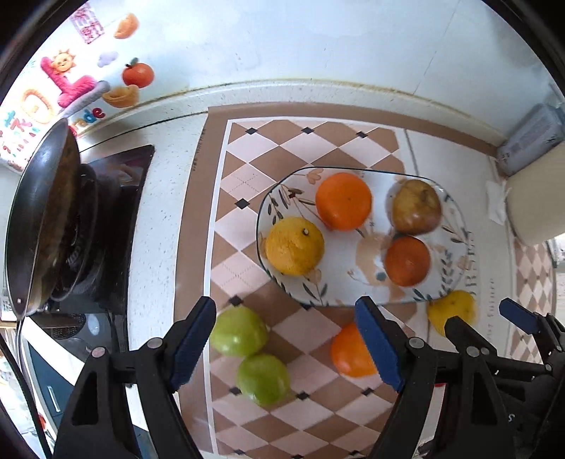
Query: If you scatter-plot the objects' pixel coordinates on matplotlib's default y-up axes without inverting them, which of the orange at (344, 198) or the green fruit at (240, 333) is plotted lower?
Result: the orange
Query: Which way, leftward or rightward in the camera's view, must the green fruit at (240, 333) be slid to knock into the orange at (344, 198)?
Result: rightward
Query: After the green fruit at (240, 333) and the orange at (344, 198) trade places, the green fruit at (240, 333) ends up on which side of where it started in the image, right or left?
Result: right
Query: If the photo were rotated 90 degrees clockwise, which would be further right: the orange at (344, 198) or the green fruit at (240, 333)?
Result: the orange
